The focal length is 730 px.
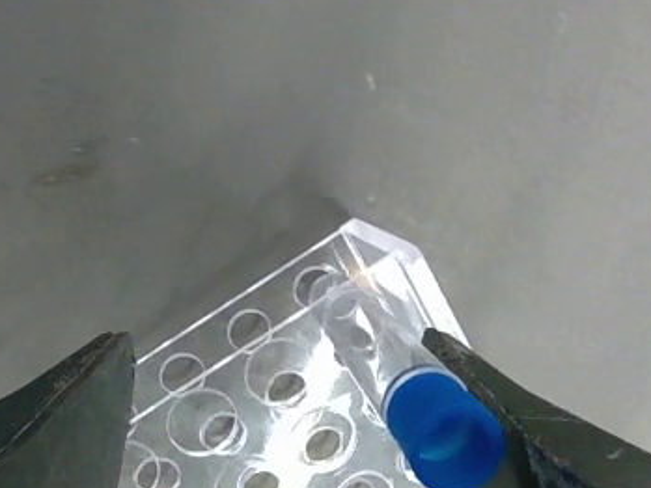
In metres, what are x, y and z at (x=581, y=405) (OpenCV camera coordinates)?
(0.074, 0.047, 0.217)

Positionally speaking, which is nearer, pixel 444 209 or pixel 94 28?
pixel 94 28

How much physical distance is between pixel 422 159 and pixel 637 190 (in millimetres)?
66

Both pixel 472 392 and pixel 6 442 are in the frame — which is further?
pixel 472 392

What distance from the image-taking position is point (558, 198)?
0.656 feet

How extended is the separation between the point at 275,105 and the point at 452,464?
0.324ft

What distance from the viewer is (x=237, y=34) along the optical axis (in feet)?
0.536

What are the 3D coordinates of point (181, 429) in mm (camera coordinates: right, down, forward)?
(-35, 45, 173)

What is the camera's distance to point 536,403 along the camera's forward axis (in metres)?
0.106

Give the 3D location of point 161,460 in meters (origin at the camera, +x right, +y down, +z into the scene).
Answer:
(-0.040, 0.053, 0.173)

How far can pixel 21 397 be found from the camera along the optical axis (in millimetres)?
103

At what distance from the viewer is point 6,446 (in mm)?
84

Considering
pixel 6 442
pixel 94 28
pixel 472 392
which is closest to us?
pixel 6 442

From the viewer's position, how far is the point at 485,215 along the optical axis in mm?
194

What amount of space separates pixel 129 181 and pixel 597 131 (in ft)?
0.404

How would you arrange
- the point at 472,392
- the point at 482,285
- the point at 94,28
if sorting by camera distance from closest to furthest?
the point at 472,392, the point at 94,28, the point at 482,285

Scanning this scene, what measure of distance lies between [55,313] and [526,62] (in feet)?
0.429

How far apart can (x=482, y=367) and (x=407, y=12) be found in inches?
3.66

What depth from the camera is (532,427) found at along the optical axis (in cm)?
9.5

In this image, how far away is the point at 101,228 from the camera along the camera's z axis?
0.162m

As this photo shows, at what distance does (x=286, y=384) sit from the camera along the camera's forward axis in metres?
0.178

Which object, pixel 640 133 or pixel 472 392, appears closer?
pixel 472 392
